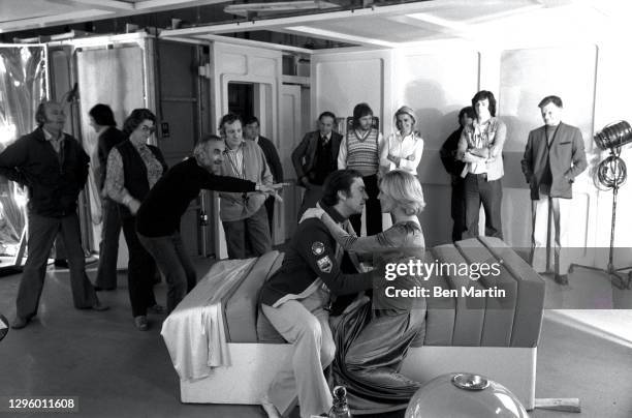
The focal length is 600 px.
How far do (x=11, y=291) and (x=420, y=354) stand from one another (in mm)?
4188

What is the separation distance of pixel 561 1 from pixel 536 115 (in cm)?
221

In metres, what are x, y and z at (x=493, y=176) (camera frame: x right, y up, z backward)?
(1.74, 0.32, -5.89)

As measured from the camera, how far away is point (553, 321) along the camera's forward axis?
4.70 metres

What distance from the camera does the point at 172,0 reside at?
12.9 feet

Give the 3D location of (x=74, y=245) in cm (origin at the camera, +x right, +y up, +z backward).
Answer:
(-196, -30, -487)

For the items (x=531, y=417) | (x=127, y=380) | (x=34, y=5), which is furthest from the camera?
(x=34, y=5)

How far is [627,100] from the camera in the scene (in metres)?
5.69

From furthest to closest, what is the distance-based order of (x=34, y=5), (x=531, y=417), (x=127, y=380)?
1. (x=34, y=5)
2. (x=127, y=380)
3. (x=531, y=417)

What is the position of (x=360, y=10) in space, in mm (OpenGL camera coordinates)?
(327, 1441, -4367)

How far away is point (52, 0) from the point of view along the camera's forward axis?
4.01 metres

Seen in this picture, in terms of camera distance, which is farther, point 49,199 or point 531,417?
point 49,199

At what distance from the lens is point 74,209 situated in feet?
15.9

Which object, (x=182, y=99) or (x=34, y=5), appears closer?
(x=34, y=5)

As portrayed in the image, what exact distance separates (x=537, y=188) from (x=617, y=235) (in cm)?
93

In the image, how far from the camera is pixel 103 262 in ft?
18.2

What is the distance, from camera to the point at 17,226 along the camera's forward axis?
6.73 m

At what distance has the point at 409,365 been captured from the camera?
3260mm

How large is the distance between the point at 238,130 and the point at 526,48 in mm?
3154

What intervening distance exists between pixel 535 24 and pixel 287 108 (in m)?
3.21

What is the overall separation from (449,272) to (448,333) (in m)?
0.45

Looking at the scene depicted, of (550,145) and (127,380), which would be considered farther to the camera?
(550,145)

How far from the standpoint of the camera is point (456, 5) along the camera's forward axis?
4.08 metres
